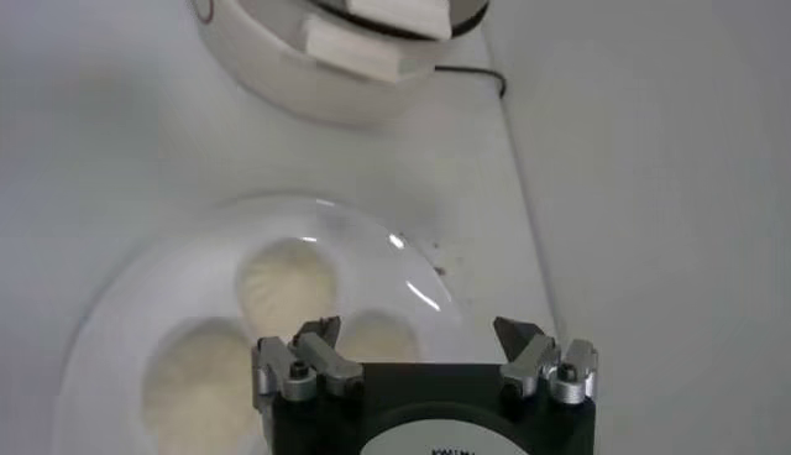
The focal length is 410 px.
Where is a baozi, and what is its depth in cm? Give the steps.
Location: (286, 283)
Edge pixels: (241, 310), (333, 264)
Size in pixels = √((333 − 241)² + (310 − 264)²) = 103 px
True size ≈ 8.7 cm
Distance = focal length × true size ÷ size in pixels = 410 × 8.7 ÷ 103 = 34.6 cm
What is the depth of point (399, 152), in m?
0.460
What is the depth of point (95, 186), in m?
0.329
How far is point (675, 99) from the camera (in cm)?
37.8
